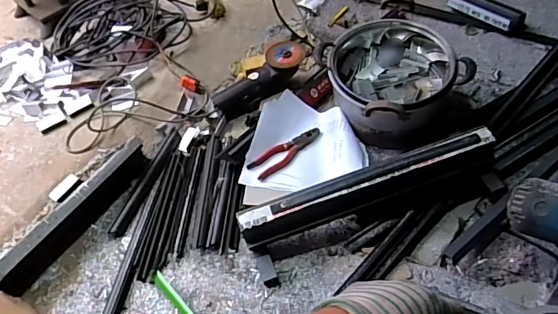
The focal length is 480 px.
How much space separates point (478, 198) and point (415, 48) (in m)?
0.39

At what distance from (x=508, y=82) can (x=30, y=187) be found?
117.8cm

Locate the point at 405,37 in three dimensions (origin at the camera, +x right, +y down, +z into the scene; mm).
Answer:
(319, -302, 1177)

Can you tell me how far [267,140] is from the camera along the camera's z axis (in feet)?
3.60

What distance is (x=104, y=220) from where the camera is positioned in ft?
3.38

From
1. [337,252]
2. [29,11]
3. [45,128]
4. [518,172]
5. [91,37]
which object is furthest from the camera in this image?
[29,11]

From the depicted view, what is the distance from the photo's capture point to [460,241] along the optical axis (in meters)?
0.88

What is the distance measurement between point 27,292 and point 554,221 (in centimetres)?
92.9

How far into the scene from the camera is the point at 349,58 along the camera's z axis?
1.16 metres

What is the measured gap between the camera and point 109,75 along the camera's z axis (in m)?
1.26

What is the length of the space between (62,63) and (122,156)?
442mm

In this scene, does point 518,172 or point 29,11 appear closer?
point 518,172

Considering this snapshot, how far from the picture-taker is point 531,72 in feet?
4.03

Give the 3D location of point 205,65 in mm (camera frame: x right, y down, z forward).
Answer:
(-199, -252, 1312)

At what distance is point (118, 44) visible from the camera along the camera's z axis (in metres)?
1.28

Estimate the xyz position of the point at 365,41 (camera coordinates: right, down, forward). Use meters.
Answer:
(0.224, -0.299, 1.213)

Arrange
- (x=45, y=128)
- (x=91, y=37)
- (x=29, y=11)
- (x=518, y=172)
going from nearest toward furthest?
(x=518, y=172)
(x=45, y=128)
(x=91, y=37)
(x=29, y=11)

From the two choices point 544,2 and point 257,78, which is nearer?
point 257,78

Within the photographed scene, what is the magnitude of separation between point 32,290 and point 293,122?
631 mm

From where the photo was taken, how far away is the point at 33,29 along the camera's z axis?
1543 millimetres

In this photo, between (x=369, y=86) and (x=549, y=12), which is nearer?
(x=369, y=86)

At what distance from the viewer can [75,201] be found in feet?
3.18

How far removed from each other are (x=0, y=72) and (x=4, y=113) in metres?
0.17
